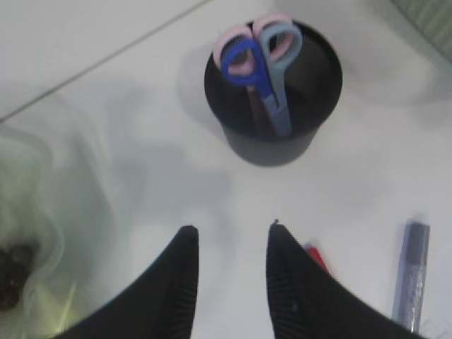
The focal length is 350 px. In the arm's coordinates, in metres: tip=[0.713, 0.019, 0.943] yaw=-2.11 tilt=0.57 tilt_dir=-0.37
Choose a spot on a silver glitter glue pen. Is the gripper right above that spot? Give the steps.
Silver glitter glue pen: at (414, 271)
Going straight down, the gripper lands at: (252, 236)
Offset right in the image ≈ 0.122 m
Offset up in the image ≈ -0.023 m
Image right, in the arm's axes = (cos(yaw), sin(yaw)) = (cos(-2.11), sin(-2.11)) = (-0.513, -0.858)
Image up, in the arm's axes = (-sin(yaw), cos(yaw)) = (0.858, -0.513)
Move = offset right * image right + offset up * image up = 0.122 * (-0.513, -0.858) + (-0.023) * (0.858, -0.513) = (-0.082, -0.093) m
Target = tip + move = (0.713, 0.019) + (-0.082, -0.093) = (0.631, -0.074) m
Distance to move = sqrt((-0.082)^2 + (-0.093)^2) = 0.124 m
Lined up (within 0.02 m)? 0.124 >= 0.02, so no
